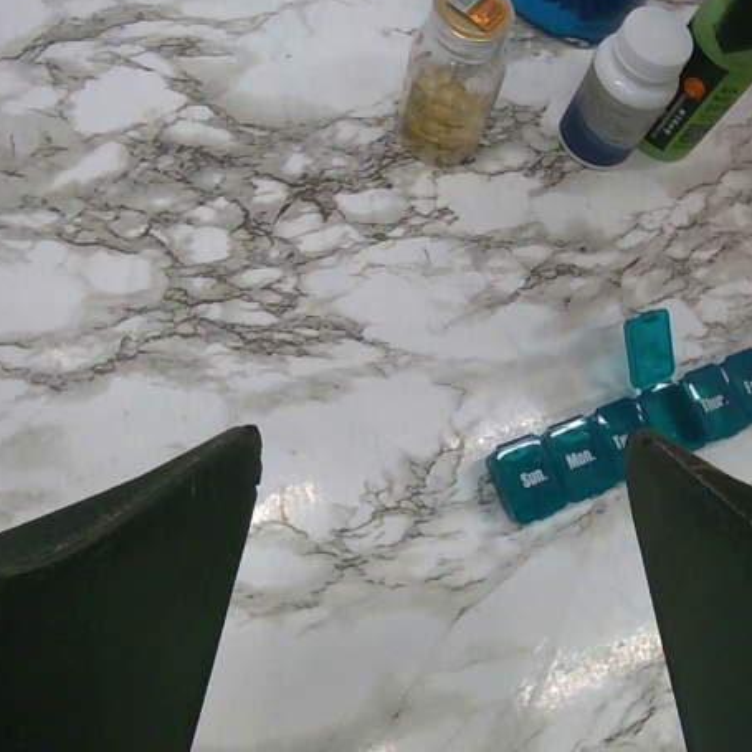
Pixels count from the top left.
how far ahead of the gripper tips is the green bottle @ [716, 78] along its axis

The gripper's remaining advance to be level with the green bottle @ [716, 78] is 26.3 centimetres.

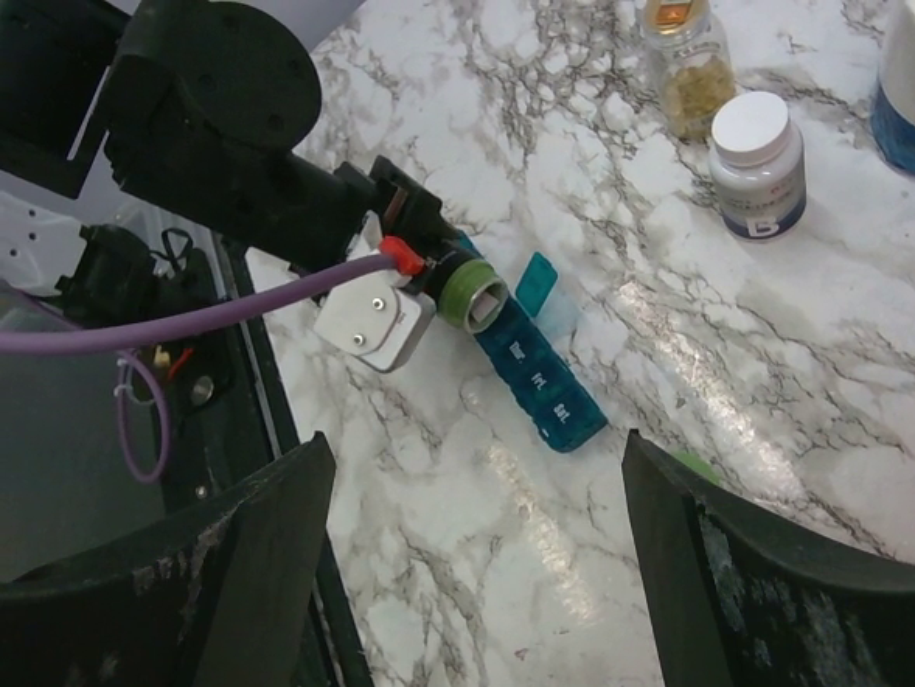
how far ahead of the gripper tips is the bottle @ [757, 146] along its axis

The gripper's remaining advance to be level with the bottle @ [757, 146] is 21.2 centimetres.

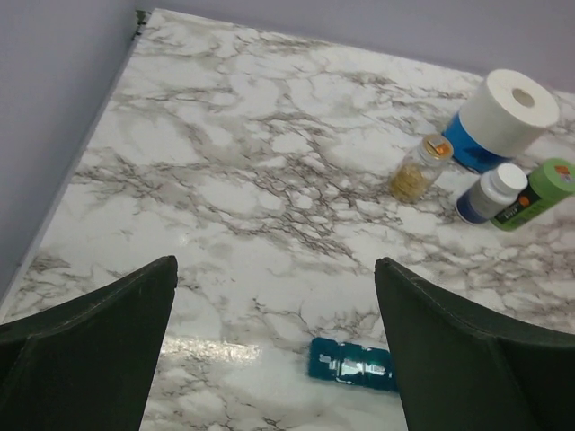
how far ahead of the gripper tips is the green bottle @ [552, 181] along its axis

The gripper's remaining advance to be level with the green bottle @ [552, 181] is 21.3 centimetres.

